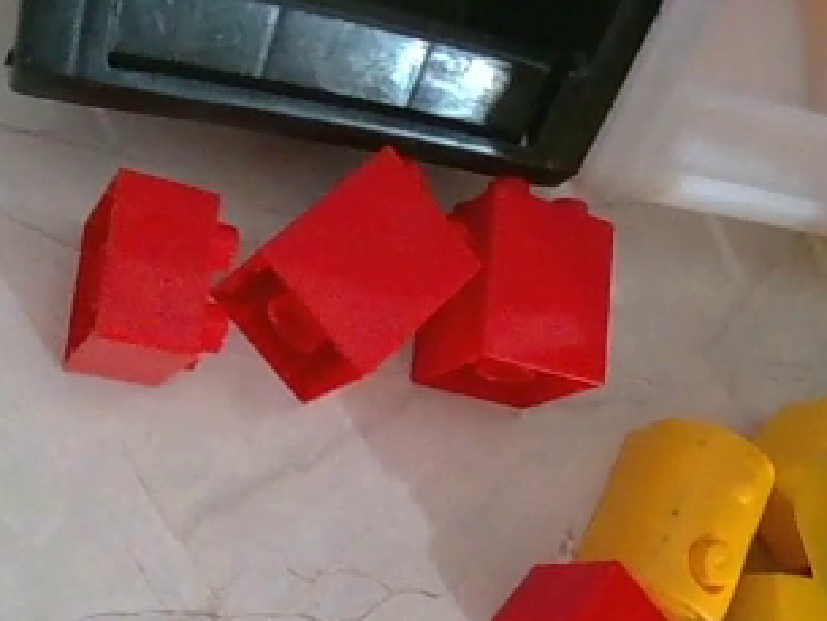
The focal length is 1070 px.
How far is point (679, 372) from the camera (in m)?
0.284
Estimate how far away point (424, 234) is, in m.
0.215
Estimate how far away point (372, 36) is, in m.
0.204
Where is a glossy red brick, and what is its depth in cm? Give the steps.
Location: (345, 286)
Edge pixels: (261, 353), (441, 209)
Apparent size = √((441 - 261)² + (353 - 209)²) = 231 px
True size ≈ 4.8 cm
Distance = focal length · true size / apparent size = 1070 · 4.8 / 231 = 22.2 cm
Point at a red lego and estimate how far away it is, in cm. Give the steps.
Location: (519, 340)
Edge pixels: (500, 403), (548, 203)
Apparent size = √((548 - 500)² + (403 - 203)²) = 206 px
True size ≈ 4.7 cm
Distance = focal length · true size / apparent size = 1070 · 4.7 / 206 = 24.4 cm
